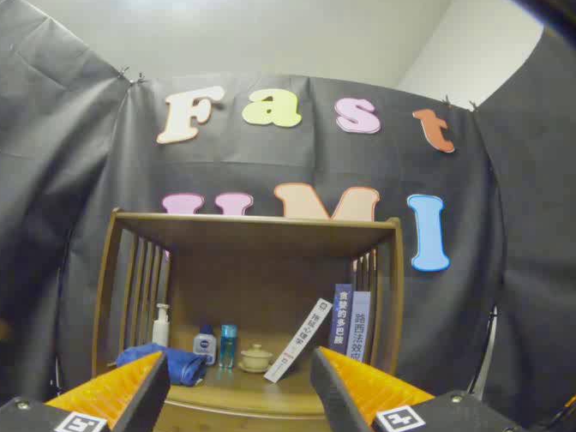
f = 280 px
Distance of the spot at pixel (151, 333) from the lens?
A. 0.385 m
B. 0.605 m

B. 0.605 m

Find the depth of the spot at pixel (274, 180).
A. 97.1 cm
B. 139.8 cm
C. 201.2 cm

A. 97.1 cm

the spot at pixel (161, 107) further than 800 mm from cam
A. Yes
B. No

A. Yes

